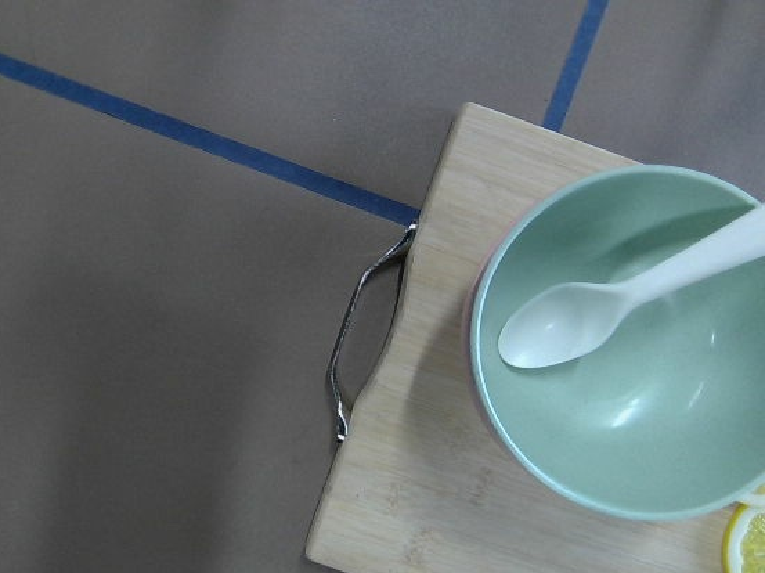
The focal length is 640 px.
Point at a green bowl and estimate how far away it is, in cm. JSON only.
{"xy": [643, 428], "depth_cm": 28.6}
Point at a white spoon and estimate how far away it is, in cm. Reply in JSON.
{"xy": [569, 319], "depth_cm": 28.0}
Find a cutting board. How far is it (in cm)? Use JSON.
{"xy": [428, 512], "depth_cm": 31.8}
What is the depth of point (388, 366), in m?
0.31
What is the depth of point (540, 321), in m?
0.28
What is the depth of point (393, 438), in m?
0.32
